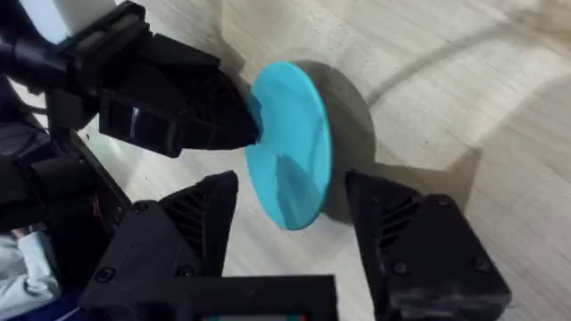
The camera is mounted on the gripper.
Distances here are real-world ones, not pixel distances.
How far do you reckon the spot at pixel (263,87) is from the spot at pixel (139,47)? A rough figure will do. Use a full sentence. The estimated distance from the spot at pixel (139,47) to the spot at pixel (263,87) is 0.09 meters.
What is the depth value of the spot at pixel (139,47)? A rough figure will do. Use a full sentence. In this image, the depth of the spot at pixel (139,47) is roughly 0.22 meters.
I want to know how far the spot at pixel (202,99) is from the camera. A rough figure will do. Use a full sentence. Relative to the camera, the spot at pixel (202,99) sits at a depth of 0.23 meters.
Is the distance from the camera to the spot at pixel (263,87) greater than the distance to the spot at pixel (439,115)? yep
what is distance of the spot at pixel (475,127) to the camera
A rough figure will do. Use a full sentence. Seen from the camera, the spot at pixel (475,127) lies at a depth of 0.18 meters.
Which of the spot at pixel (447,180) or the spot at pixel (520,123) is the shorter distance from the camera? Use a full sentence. Measured from the camera, the closer of the spot at pixel (447,180) and the spot at pixel (520,123) is the spot at pixel (520,123).
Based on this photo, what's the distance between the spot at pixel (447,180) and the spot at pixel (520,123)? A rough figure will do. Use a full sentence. As the crow flies, the spot at pixel (447,180) to the spot at pixel (520,123) is 0.05 meters.
